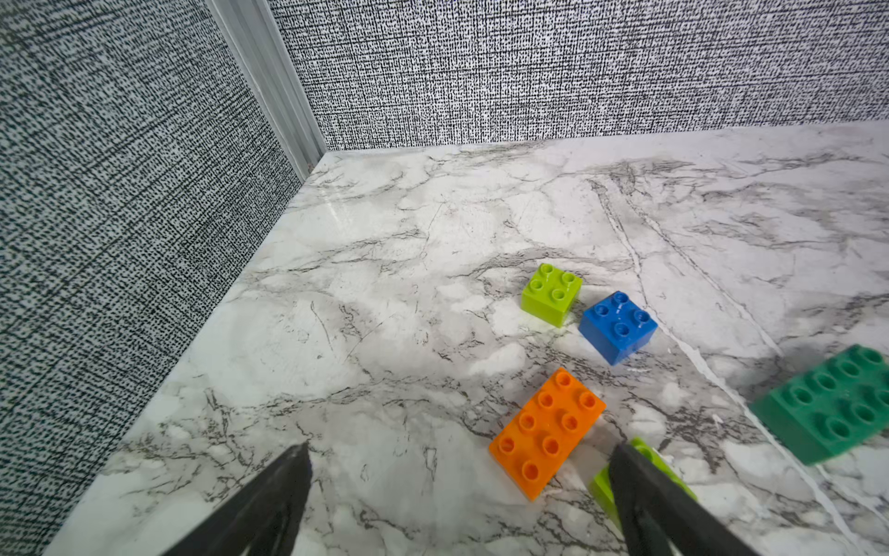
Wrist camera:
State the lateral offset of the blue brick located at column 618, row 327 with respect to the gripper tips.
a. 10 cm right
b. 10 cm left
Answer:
a. 10 cm right
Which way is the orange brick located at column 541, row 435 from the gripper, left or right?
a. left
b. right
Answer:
b. right
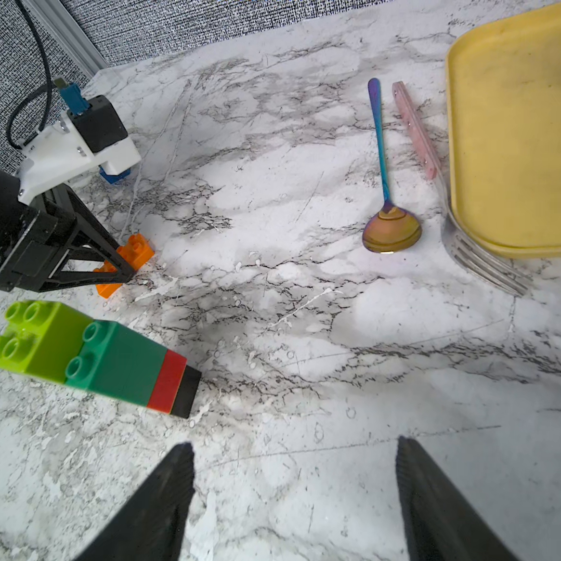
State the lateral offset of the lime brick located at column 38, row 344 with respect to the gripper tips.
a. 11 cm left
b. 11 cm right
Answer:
a. 11 cm left
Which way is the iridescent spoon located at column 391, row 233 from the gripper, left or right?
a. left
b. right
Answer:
b. right
